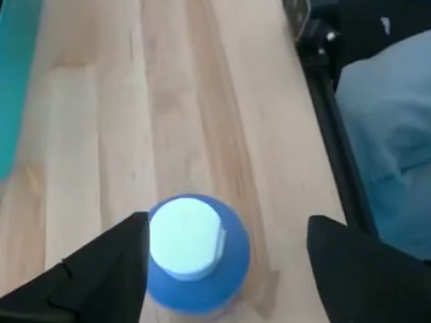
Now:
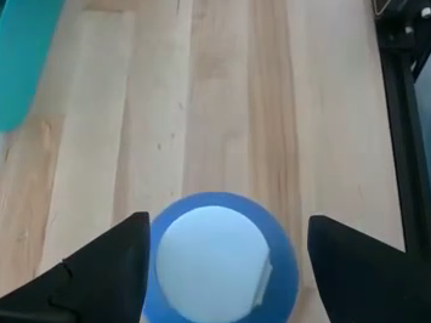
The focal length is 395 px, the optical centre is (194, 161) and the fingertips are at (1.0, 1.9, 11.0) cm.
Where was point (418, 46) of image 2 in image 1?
[331, 62]
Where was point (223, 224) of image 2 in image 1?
[190, 210]
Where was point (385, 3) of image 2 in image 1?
[299, 31]
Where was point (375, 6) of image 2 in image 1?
[293, 34]
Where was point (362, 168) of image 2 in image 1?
[303, 167]
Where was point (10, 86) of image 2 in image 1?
out of view
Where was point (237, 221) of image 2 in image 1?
[200, 207]
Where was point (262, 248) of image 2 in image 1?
[218, 220]
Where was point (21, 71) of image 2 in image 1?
[5, 128]
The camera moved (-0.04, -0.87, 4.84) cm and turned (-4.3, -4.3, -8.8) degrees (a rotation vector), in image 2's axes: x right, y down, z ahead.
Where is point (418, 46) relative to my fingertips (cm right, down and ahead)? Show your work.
Match in image 1: (331, 62)
Lens distortion: small
Corrected for the turn = (331, 62) rotated by (4.3, 4.3, 8.8) degrees = (385, 52)
Disparity in x = 385 - 418 = -33 px
Pixels from centre = 385 - 194 = 191 px
Depth = (focal length * move right - pixels from centre * move ahead) / disparity = (395 * (-0.04) - 191 * 4.84) / (-33) = (-15.8 - 924.44) / (-33) = -940.24 / (-33) = 28.5 cm
Right of the camera ~ 16.4 cm
Down from the camera ~ -8.4 cm
Offset = (right, down, depth) - fingertips = (16.4, -8.4, 28.5) - (1.0, 1.9, 11.0) = (15.4, -10.3, 17.5) cm
Is that point where the fingertips would close? no
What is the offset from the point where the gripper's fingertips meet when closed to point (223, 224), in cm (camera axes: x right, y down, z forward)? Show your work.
Match in image 1: (190, 210)
Lens distortion: small
Corrected for the turn = (190, 210) rotated by (4.3, 4.3, 8.8) degrees = (214, 181)
Disparity in y = 181 - 224 = -43 px
Pixels from centre = 181 - 161 = 20 px
Depth = (focal length * move down - pixels from centre * move ahead) / disparity = (395 * (-0.87) - 20 * 4.84) / (-43) = (-343.65 - 96.8) / (-43) = -440.45 / (-43) = 10.2 cm
Right of the camera = (x - centre x) * depth / focal length = (223 - 194) * 10.2 / 395 = 0.7 cm
Down from the camera = (y - centre y) * depth / focal length = (224 - 161) * 10.2 / 395 = 1.6 cm
Offset = (right, down, depth) - fingertips = (0.7, 1.6, 10.2) - (1.0, 1.9, 11.0) = (-0.3, -0.3, -0.8) cm
Is that point where the fingertips would close? yes
